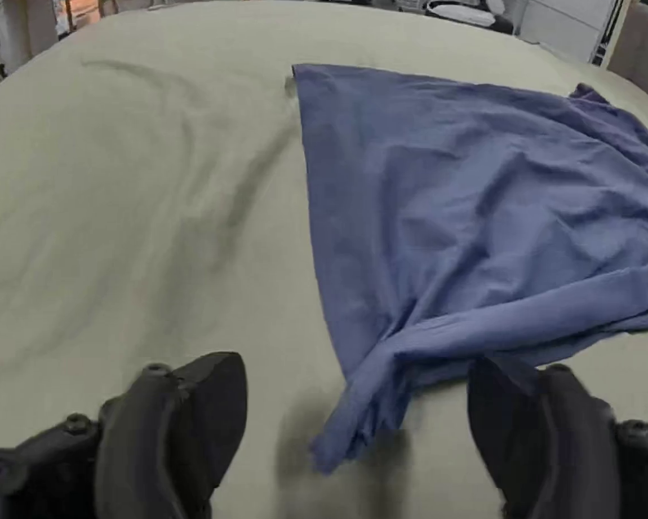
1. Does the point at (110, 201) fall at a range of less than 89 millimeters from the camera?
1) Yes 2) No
2
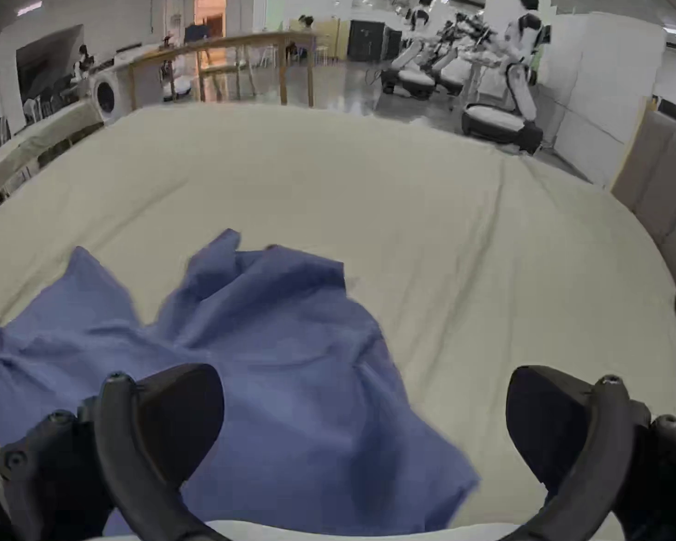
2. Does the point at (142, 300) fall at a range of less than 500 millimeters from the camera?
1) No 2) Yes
2
